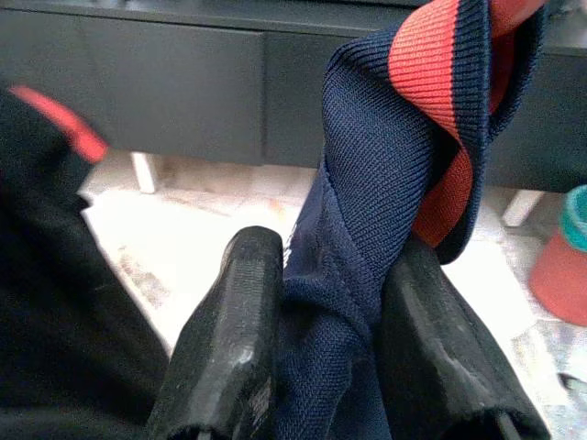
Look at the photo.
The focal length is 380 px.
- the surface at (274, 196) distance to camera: 115.6 centimetres
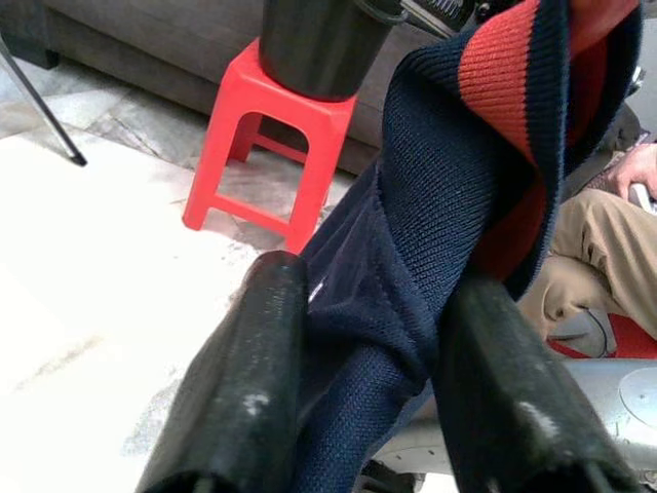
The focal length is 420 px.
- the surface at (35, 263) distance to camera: 85.7 centimetres
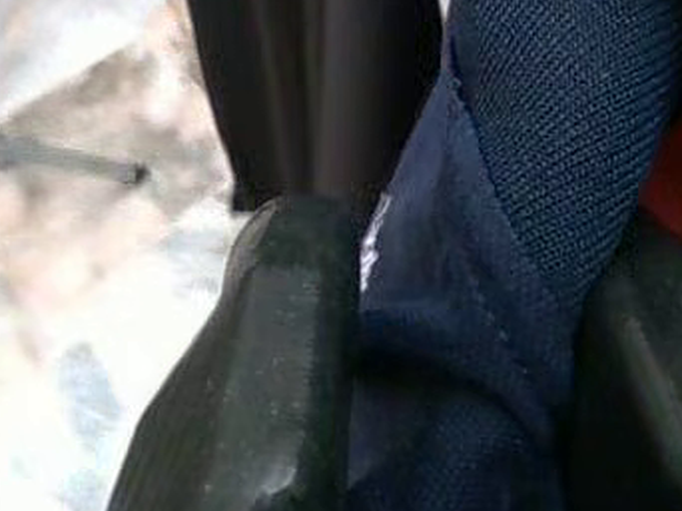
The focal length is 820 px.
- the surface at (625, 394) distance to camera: 6.3 centimetres
